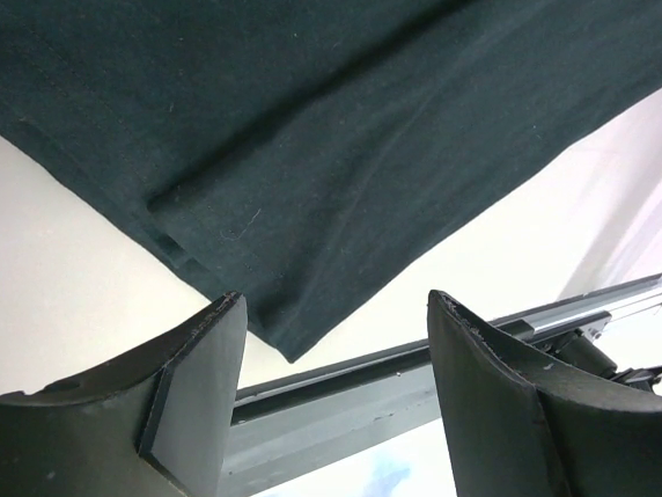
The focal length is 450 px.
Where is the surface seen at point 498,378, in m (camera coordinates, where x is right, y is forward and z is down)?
(0.031, 0.083, 0.024)

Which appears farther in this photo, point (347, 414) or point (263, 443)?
point (347, 414)

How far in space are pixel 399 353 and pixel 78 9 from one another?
1.160 feet

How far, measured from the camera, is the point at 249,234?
216 millimetres

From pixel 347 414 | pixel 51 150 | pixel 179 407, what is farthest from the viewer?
pixel 347 414

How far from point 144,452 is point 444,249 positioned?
27.8cm

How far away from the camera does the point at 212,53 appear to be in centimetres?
16.3

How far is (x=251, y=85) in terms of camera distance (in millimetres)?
177

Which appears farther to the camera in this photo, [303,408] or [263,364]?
[303,408]

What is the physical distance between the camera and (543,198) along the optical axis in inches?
13.77

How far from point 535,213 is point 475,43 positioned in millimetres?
195

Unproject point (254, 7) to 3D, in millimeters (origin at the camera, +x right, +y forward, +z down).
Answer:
(-27, 159, -86)

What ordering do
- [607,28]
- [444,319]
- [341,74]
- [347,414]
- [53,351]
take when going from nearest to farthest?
1. [444,319]
2. [341,74]
3. [53,351]
4. [607,28]
5. [347,414]

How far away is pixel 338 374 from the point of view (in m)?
0.383

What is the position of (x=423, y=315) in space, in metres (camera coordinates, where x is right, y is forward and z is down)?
(0.075, 0.370, 0.055)

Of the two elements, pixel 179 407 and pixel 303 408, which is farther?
pixel 303 408

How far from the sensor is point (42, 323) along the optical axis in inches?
7.96

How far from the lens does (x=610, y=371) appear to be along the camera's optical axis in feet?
1.705

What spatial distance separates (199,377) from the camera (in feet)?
0.329

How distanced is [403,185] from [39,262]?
0.588 ft

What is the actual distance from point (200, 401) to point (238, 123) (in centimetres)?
11.9

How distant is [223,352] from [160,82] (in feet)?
0.327

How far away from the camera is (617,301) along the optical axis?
2.006ft
